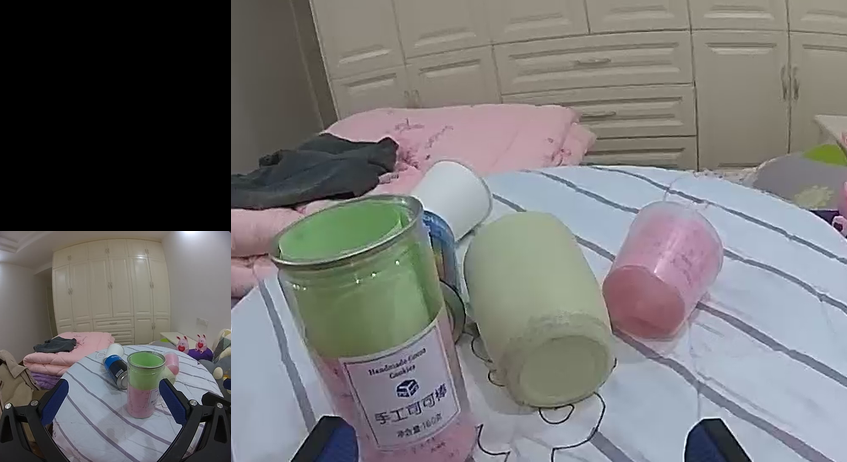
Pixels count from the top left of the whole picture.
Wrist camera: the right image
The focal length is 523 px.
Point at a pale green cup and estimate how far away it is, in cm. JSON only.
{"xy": [542, 308], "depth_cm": 25.4}
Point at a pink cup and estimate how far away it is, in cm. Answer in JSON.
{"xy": [664, 270], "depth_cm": 28.8}
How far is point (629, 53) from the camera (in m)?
1.83
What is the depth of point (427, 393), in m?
0.22
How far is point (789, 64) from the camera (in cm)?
168.8
